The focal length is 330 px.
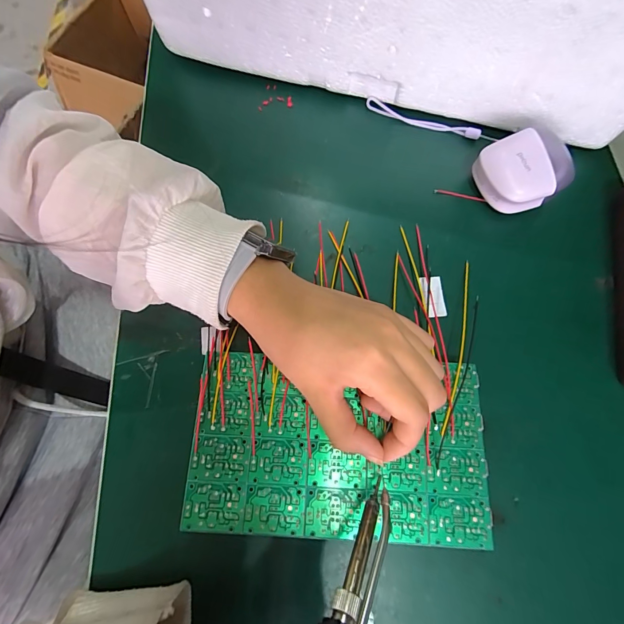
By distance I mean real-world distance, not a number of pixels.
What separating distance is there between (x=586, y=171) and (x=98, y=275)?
15.57 inches

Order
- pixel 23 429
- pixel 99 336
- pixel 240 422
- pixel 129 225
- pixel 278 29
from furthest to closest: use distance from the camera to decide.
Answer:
pixel 99 336 → pixel 23 429 → pixel 278 29 → pixel 240 422 → pixel 129 225

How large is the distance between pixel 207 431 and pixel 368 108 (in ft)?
0.961

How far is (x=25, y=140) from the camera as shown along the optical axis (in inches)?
8.06

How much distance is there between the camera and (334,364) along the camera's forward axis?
6.52 inches

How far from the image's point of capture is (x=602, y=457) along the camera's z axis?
0.208m

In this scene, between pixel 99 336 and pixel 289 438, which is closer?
pixel 289 438

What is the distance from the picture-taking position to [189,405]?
8.75 inches

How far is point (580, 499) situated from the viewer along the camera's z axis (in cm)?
20.2

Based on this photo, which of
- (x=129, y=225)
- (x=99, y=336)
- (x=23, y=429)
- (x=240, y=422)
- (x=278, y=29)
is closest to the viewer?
(x=129, y=225)

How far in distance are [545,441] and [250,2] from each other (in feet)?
1.188

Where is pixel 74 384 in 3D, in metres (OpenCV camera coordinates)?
(-0.233, 0.071, 0.326)

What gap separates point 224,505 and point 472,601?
0.500 ft

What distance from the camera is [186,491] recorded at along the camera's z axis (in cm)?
19.3

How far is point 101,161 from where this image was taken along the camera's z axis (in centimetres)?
20.4

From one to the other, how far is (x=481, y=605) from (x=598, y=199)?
30.0cm

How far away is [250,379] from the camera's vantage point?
0.213 m

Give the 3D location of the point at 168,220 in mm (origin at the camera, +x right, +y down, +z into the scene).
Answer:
(-86, -55, 200)

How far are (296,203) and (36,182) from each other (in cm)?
17.3

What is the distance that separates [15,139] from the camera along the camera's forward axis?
0.663 ft

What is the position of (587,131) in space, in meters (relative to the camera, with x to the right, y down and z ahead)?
(0.212, -0.139, 0.256)

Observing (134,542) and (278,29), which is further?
(278,29)
